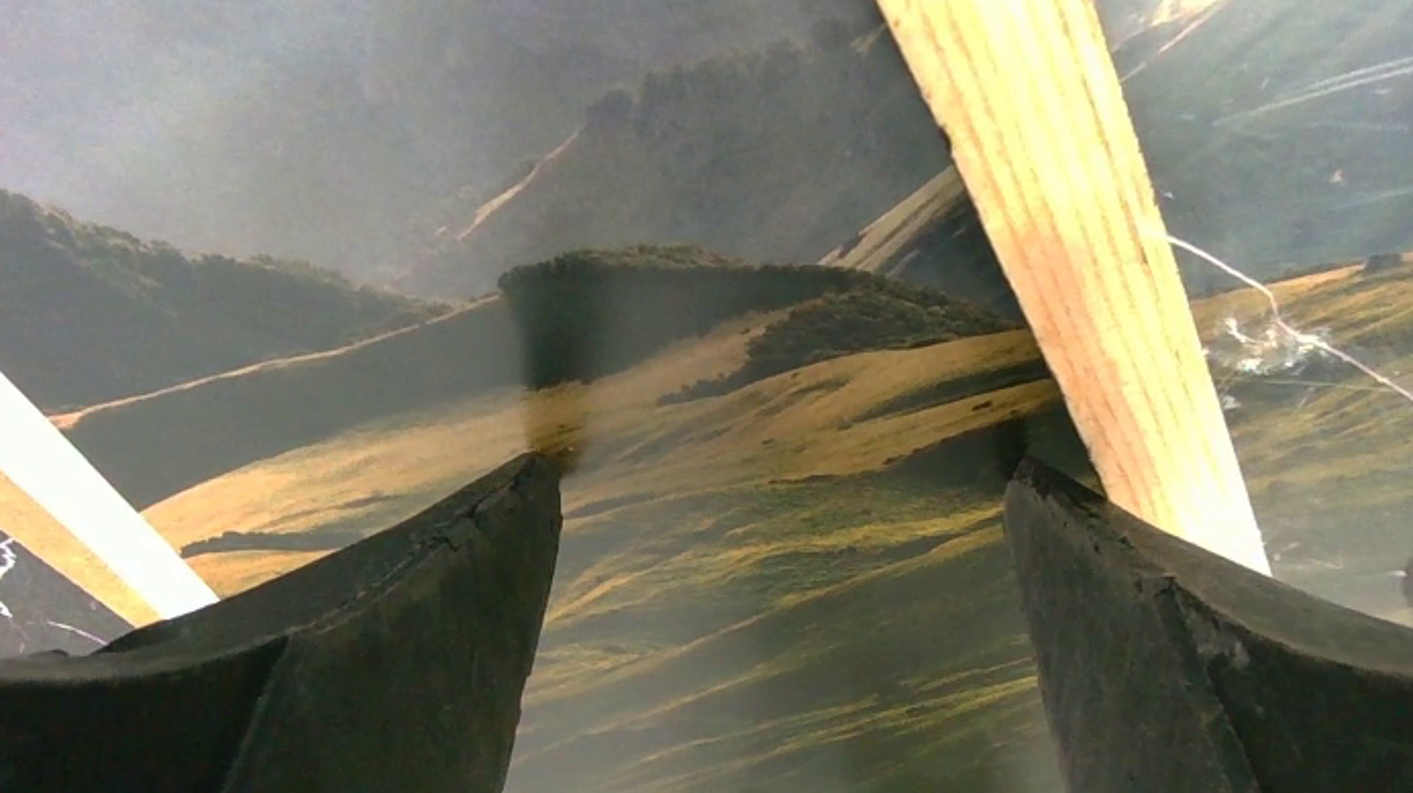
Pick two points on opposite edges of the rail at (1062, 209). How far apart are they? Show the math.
Real size ~ 2.1 cm
Edges: (991, 243), (1146, 170)
Size in the image = sqrt((1146 - 991)**2 + (243 - 170)**2) = 171 px
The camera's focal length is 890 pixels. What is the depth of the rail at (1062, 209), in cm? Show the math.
Distance = focal length * real size / size in the image = 890 * 2.1 / 171 = 10.9 cm
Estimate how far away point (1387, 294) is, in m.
0.126
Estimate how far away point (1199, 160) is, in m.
0.113
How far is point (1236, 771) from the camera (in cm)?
7.3
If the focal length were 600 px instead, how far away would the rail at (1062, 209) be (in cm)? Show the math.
Distance = focal length * real size / size in the image = 600 * 2.1 / 171 = 7.4 cm
